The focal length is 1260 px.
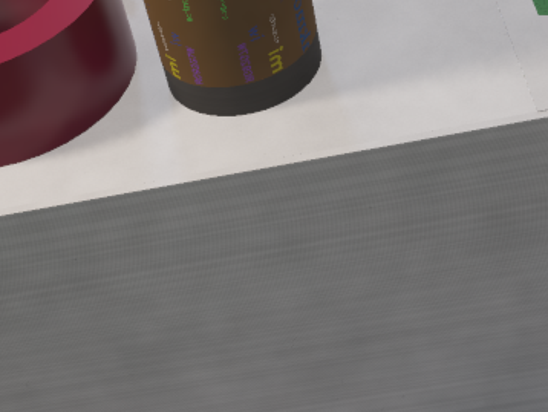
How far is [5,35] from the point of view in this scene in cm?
48.6

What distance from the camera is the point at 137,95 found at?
52.3 cm

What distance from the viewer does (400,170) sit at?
48.3 cm

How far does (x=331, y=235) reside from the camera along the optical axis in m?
0.503
